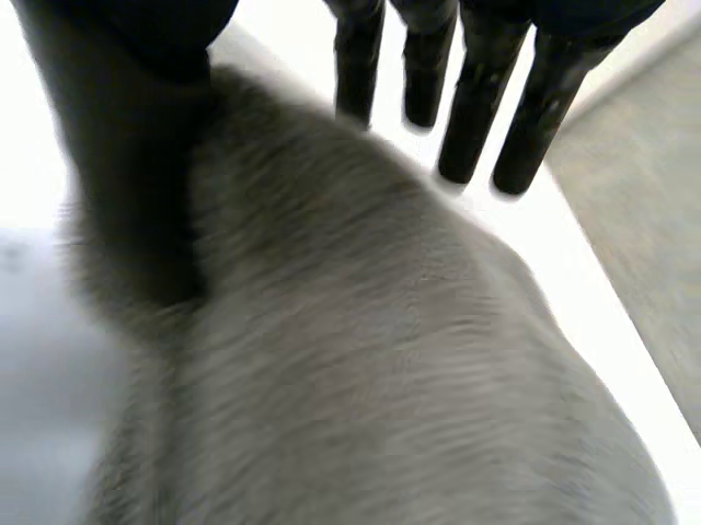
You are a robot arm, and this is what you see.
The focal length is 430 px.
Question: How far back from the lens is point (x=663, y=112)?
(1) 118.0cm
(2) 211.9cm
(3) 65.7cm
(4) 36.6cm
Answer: 3

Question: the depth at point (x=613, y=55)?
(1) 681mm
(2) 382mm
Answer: 1

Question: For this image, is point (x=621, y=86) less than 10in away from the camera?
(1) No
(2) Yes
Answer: 1

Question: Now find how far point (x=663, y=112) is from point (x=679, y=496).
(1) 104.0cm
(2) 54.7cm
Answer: 2

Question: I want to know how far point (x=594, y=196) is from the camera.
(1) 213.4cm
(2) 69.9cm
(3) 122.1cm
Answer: 2

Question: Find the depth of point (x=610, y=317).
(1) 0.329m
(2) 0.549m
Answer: 2

